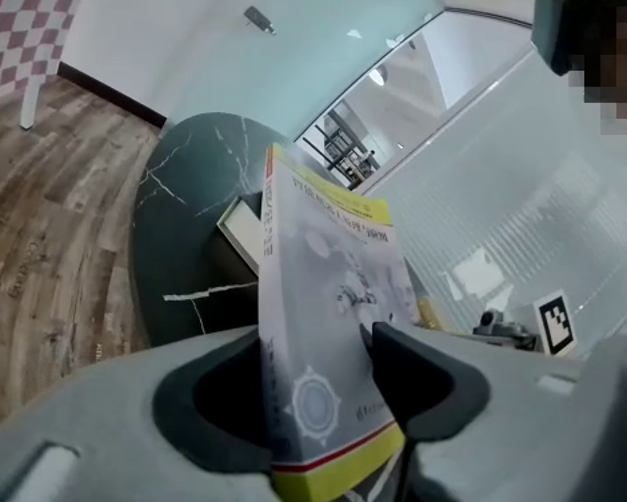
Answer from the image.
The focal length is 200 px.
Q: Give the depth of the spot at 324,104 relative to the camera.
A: 138.0 centimetres.
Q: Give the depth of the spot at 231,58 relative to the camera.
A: 89.6 centimetres.
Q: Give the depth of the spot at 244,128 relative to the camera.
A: 31.7 centimetres.
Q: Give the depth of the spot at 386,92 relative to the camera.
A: 196.4 centimetres.
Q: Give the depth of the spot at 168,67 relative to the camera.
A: 79.4 centimetres.
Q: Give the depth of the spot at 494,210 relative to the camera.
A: 58.8 centimetres.
